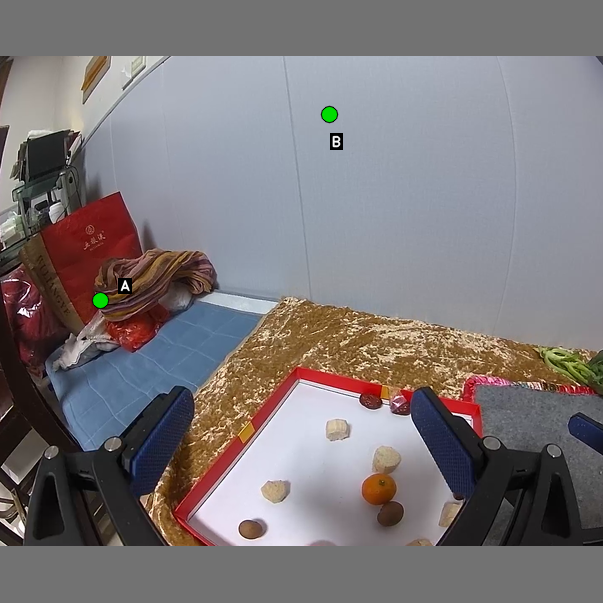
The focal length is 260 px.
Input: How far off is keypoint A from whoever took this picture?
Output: Around 46.9 cm
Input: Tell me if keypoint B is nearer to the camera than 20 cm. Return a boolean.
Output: False
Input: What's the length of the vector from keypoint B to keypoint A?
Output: Around 61.1 cm
